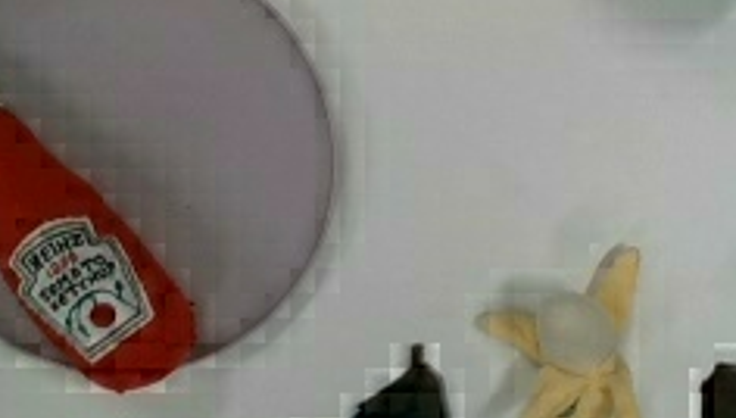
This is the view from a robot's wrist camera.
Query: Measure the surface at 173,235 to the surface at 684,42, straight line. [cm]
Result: 32.5 cm.
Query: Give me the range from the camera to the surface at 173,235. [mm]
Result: 566 mm.
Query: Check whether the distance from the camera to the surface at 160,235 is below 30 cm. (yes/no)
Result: No.
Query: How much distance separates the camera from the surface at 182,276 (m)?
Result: 0.565 m.
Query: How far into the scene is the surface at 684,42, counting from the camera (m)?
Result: 0.575 m.
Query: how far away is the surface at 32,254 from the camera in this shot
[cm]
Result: 51.9 cm.
